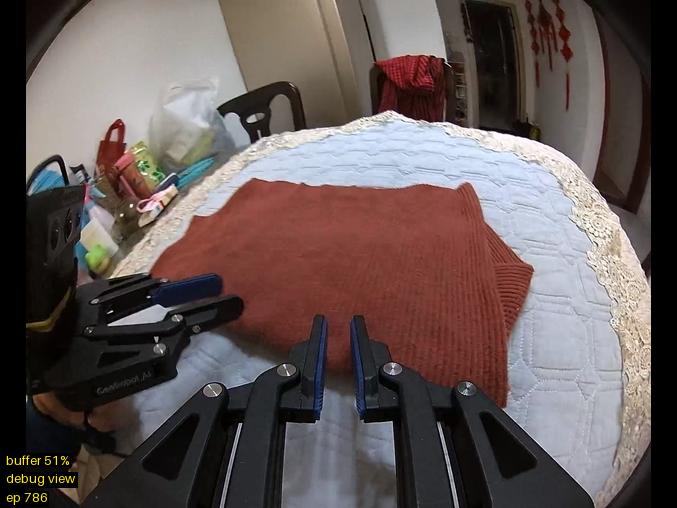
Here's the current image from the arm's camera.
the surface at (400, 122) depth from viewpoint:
0.43 m.
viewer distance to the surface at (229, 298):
0.14 m.
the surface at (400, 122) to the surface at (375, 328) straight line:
0.45 m.
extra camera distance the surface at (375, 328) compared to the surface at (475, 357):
0.03 m.
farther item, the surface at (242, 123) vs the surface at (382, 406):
The surface at (242, 123).
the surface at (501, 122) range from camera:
2.33 m.
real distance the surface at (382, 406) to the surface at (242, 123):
0.99 m.
